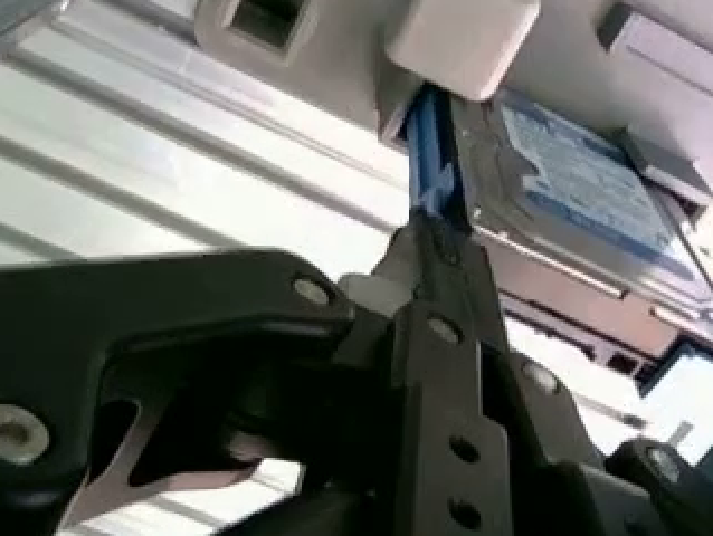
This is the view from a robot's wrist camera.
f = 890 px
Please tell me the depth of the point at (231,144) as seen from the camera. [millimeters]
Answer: The camera sees the point at (231,144) at a depth of 375 mm.
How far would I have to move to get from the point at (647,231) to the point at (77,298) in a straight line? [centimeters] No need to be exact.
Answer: The straight-line distance between the point at (647,231) and the point at (77,298) is 22 cm.
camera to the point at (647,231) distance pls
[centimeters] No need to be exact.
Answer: The point at (647,231) appears at a camera distance of 28 cm.
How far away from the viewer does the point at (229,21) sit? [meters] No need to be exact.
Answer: The camera is separated from the point at (229,21) by 0.31 m.
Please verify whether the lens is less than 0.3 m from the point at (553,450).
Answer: yep
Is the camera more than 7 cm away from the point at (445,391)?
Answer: yep
